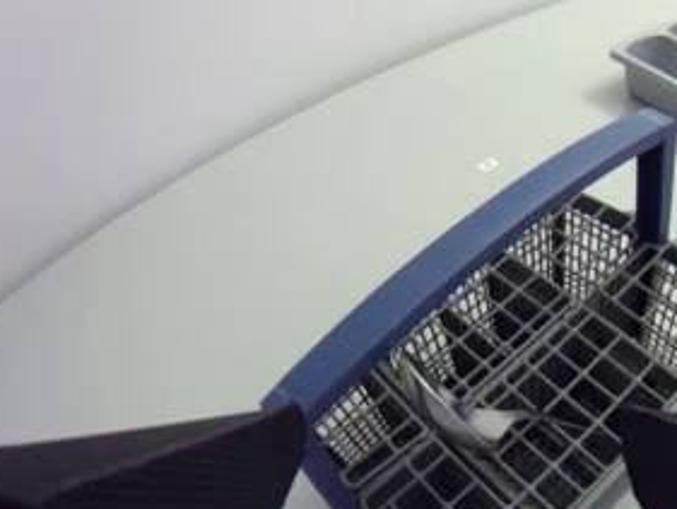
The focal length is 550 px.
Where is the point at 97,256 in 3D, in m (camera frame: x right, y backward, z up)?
(-0.306, -0.642, 0.000)

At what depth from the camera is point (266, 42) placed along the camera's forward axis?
2.131 feet

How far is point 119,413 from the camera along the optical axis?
0.47m

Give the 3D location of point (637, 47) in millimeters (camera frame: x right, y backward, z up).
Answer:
(324, -518, 242)

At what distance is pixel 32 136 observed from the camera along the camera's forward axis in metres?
0.58

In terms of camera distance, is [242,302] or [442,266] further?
[242,302]

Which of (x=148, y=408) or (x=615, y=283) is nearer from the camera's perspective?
(x=615, y=283)

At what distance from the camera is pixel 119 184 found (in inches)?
26.57

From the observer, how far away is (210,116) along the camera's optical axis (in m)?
0.68

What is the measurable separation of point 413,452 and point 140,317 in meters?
0.39

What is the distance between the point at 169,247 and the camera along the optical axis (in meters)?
0.60

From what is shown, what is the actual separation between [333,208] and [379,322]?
0.39 m

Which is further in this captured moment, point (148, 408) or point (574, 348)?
point (148, 408)

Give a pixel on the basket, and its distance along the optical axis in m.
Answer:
(548, 377), 0.247 m

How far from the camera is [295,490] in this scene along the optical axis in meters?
0.36

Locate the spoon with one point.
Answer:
[466, 416]

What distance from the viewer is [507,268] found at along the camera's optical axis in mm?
294

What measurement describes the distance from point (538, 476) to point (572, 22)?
0.69m

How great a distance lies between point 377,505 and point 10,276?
25.89 inches
